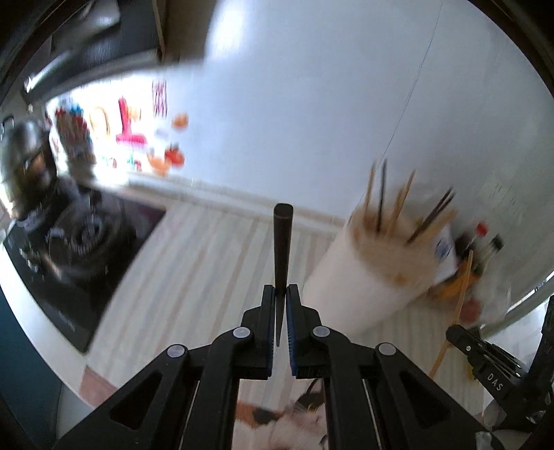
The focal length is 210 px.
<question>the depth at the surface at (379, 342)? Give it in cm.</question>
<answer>Close to 36.9 centimetres.</answer>
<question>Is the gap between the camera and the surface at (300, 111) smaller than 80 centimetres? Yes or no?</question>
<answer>yes</answer>
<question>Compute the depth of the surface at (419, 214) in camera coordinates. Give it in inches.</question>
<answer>15.9 inches.</answer>
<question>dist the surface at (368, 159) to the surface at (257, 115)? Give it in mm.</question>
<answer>It's about 221 millimetres.</answer>
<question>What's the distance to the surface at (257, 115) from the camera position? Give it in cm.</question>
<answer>The depth is 34.2 centimetres.</answer>
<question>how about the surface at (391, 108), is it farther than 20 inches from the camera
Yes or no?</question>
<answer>no</answer>
